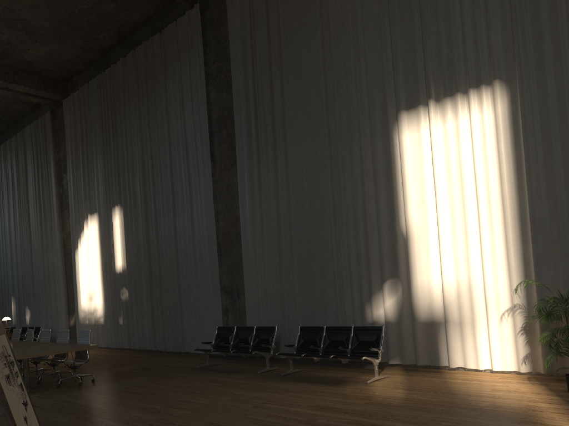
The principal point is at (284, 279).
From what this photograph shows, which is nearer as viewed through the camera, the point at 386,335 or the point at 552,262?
the point at 552,262

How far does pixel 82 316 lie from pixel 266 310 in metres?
8.70

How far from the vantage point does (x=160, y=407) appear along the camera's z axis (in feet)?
22.5

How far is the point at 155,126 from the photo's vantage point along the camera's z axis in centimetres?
1327

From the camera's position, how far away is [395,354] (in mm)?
8611

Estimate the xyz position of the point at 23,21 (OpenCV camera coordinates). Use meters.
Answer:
(-7.13, -7.06, 13.35)

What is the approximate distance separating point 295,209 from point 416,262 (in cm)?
294

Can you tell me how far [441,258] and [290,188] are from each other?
12.0 feet

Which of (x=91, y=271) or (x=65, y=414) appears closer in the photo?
(x=65, y=414)

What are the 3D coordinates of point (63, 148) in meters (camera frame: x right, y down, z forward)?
(-7.94, -4.68, 17.56)

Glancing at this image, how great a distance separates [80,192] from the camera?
16.4 meters

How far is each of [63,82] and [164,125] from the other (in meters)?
6.68

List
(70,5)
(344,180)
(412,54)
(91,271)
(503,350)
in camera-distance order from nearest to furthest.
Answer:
(503,350) < (412,54) < (344,180) < (70,5) < (91,271)

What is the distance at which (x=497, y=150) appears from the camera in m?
7.37

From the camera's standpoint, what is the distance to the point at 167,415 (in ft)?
21.0

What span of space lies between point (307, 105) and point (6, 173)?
1666 cm

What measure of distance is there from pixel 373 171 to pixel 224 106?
184 inches

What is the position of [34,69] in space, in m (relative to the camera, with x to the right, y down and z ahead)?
(-8.22, -6.92, 16.07)

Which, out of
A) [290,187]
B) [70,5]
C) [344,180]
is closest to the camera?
[344,180]

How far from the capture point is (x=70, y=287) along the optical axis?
17519 mm

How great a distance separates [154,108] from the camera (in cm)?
1328

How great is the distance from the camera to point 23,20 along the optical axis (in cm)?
1329

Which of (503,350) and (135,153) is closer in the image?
(503,350)
